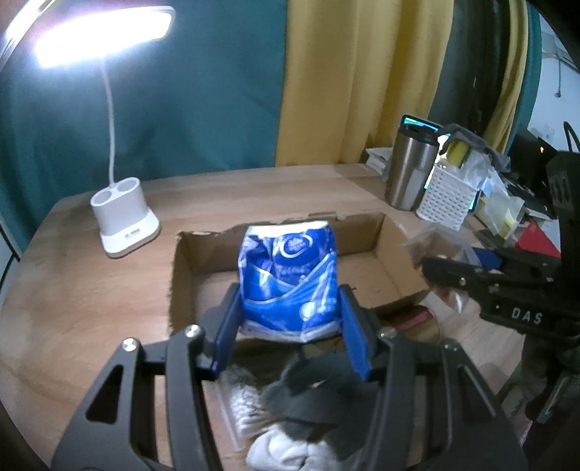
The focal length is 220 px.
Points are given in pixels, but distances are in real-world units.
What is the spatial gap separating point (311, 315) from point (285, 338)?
0.017 meters

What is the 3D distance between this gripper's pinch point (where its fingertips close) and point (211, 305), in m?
0.132

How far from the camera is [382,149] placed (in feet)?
1.779

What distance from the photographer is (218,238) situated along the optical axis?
0.749 ft

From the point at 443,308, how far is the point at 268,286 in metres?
0.267

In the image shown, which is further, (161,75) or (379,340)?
(161,75)

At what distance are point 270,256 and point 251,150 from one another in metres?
0.400

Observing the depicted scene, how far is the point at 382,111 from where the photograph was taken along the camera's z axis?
520mm

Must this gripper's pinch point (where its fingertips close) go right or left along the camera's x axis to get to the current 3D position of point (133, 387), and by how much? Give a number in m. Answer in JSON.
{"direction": "left", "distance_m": 0.047}

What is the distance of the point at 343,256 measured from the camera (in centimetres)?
29.8

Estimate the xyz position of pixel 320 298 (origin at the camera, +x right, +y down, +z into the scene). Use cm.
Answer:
(1.5, 3.2, 10.7)

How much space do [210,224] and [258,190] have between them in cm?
12.8

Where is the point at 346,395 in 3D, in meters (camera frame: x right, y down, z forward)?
(0.042, 0.123, 0.134)

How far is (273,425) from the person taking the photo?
4.84 inches

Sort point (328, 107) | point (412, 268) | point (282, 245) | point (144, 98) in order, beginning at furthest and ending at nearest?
point (328, 107)
point (144, 98)
point (412, 268)
point (282, 245)

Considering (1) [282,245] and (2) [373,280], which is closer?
(1) [282,245]

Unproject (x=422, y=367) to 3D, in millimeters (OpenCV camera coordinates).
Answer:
(48, 48, 60)

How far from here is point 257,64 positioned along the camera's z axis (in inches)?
12.76

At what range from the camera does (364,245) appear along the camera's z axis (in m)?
0.298

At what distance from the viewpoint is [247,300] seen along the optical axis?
107 millimetres

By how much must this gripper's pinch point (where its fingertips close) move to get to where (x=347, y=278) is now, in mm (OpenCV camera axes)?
(71, 19, 140)

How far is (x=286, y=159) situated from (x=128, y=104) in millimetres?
377

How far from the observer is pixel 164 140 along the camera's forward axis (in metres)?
0.373

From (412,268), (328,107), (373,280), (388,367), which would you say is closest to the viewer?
(388,367)

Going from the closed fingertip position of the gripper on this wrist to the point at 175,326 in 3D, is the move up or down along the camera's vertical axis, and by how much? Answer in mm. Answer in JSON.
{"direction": "down", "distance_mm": 37}

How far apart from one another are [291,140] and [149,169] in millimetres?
326

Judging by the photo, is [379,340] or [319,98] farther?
[319,98]
